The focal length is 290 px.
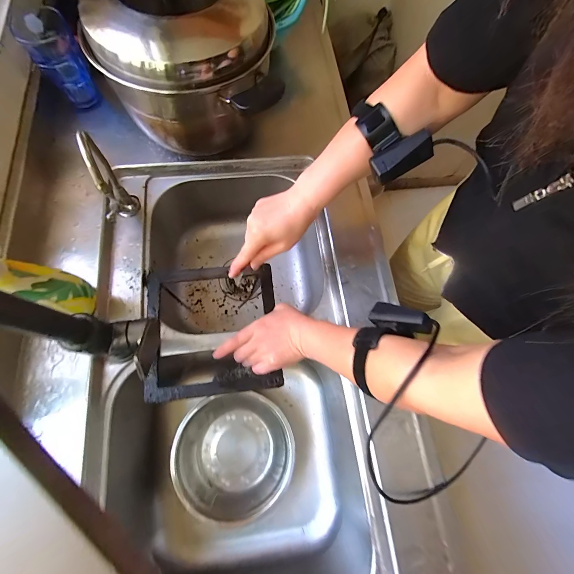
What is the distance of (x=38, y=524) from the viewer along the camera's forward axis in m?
0.106

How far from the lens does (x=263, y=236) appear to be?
0.401m

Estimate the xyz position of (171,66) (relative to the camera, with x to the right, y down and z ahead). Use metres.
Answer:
(-0.146, -0.278, 0.368)

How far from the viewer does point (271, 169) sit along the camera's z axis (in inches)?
22.26

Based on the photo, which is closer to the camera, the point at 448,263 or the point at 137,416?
the point at 448,263

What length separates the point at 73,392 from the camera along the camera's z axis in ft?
1.349

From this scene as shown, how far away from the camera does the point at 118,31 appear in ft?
1.315

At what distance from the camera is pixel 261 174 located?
57.0 cm

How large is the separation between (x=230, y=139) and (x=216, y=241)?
0.824 ft

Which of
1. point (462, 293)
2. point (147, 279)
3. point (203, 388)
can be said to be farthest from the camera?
point (147, 279)

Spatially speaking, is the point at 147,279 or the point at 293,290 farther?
the point at 293,290

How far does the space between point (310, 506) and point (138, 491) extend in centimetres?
30.1

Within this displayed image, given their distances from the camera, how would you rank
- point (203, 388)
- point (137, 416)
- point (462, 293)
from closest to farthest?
point (462, 293) < point (203, 388) < point (137, 416)

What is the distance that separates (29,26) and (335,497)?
3.093 ft

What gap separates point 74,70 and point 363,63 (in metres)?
0.884

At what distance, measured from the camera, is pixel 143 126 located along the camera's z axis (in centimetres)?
47.4

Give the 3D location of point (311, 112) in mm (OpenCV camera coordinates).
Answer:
(68, -474, 792)

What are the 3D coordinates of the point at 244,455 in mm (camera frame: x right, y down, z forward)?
(-82, 324, 560)

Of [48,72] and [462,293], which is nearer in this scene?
[462,293]

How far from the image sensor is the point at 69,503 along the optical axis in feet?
0.381

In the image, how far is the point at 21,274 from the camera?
330 mm

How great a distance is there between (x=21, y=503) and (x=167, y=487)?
1.718 ft

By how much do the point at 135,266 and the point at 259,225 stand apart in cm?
24.5
